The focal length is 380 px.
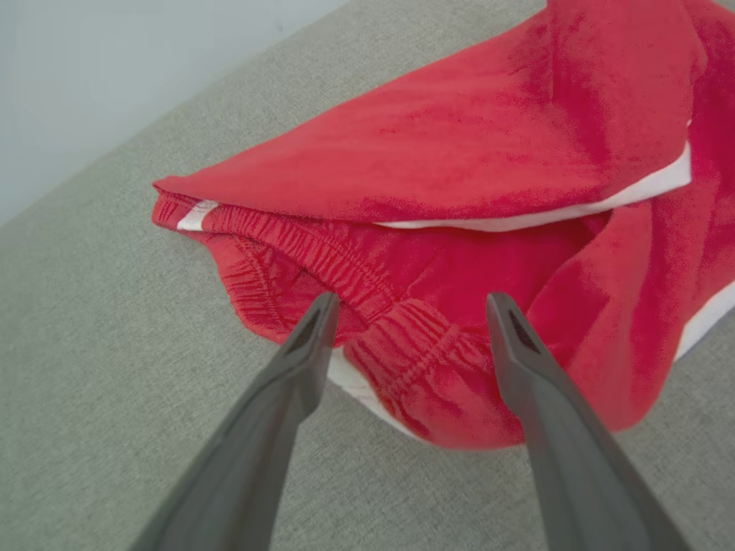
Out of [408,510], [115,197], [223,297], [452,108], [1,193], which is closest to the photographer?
[408,510]

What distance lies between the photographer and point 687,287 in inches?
4.72

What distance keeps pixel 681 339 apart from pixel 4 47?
0.508m

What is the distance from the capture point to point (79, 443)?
18.1 centimetres

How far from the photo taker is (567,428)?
64 millimetres

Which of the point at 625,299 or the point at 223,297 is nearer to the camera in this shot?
the point at 625,299

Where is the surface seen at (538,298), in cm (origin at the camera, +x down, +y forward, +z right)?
(0.8, 12.7, 6.0)

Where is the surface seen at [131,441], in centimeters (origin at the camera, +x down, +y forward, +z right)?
(7.3, 17.4, -10.3)

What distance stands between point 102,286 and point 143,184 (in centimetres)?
6.9

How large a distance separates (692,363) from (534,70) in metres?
0.139

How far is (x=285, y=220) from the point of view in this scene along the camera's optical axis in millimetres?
167

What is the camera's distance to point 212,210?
18.0cm

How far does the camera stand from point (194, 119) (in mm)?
262

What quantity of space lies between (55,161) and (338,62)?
34.0 centimetres

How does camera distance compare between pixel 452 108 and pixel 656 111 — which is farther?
pixel 452 108

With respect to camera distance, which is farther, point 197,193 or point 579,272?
point 197,193

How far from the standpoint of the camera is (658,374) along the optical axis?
115 mm

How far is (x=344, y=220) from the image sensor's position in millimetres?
161

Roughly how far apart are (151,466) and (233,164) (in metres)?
0.137

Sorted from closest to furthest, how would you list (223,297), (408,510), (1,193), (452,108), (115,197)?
(408,510) → (452,108) → (223,297) → (115,197) → (1,193)

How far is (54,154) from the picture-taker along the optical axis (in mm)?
396

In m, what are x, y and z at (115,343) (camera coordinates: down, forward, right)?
(0.033, 0.196, -0.124)

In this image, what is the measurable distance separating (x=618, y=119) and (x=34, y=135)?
48.8 cm
